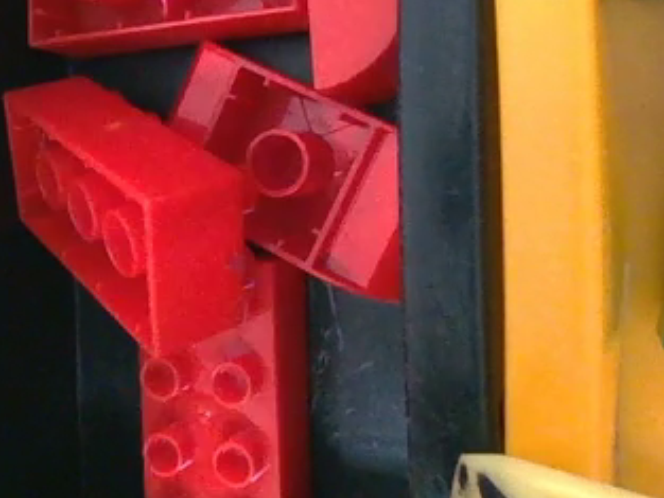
(1) The point at <60, 410> — depth (millimetres)? Answer in JSON.
Solution: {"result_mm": 200}
(2) Depth reading at the point at <652, 77> (millimetres)? Answer in JSON.
Solution: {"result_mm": 164}
(3) From where the camera sits, does the point at <289, 11> lie nearer than the point at <431, 261>? Answer in JSON.
Solution: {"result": false}
(4) Which is the far one, the point at <18, 13> or the point at <476, 56>? Answer in JSON.
Solution: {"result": "point at <18, 13>"}
(5) Report the depth value at the point at <79, 323>. Use millimetres. Answer in JSON.
Solution: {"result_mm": 206}
